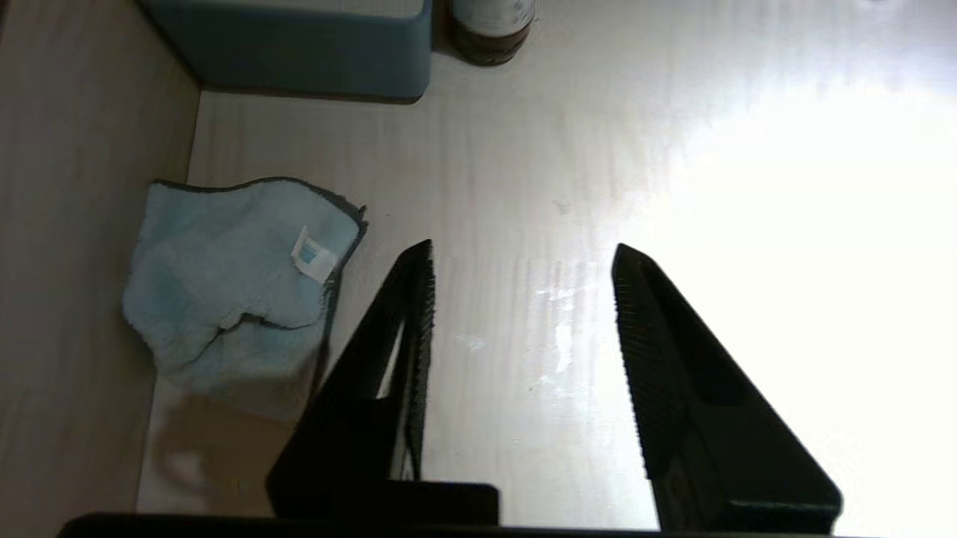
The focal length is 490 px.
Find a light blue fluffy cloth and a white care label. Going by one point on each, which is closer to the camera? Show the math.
Light blue fluffy cloth: pixel (227, 312), depth ~ 27.0 cm
White care label: pixel (314, 260), depth ~ 30.2 cm
Depths: 27.0 < 30.2
Closer to the camera: light blue fluffy cloth
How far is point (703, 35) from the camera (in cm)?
40.5
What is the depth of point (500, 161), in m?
0.36
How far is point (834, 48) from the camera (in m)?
0.42
